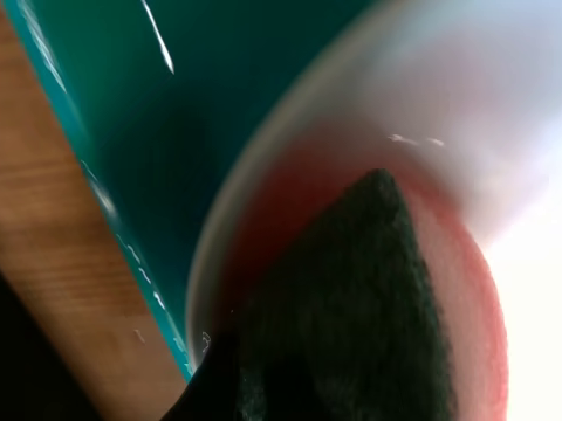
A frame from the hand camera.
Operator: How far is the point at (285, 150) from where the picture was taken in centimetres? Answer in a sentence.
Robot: The depth is 8.5 centimeters.
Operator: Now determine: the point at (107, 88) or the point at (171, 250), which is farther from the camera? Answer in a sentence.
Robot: The point at (171, 250) is farther.
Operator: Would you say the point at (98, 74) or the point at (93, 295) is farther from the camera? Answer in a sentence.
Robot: The point at (93, 295) is the more distant one.
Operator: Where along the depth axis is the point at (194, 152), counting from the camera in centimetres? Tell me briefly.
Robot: Close to 8.5 centimeters.
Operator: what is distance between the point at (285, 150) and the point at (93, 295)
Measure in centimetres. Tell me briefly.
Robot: Around 7.4 centimeters, point to point.
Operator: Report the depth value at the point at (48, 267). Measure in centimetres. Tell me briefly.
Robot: Maybe 10.5 centimeters.
